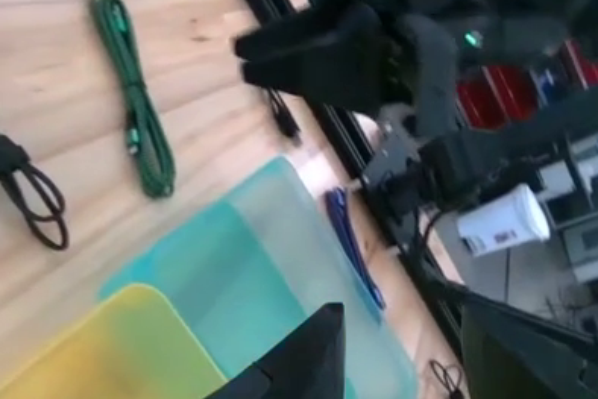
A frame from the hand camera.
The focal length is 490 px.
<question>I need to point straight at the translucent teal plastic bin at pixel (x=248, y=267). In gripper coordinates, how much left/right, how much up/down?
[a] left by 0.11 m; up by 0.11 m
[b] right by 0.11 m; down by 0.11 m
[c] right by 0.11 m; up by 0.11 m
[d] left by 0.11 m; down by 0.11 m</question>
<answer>d</answer>
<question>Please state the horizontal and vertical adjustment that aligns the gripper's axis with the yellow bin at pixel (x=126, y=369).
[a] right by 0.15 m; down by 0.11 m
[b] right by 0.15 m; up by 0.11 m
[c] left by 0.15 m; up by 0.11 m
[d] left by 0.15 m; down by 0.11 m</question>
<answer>d</answer>
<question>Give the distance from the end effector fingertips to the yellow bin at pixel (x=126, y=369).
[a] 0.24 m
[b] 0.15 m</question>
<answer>a</answer>
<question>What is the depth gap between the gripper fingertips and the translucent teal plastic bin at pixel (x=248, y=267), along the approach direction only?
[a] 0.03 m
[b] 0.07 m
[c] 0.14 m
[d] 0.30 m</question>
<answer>d</answer>
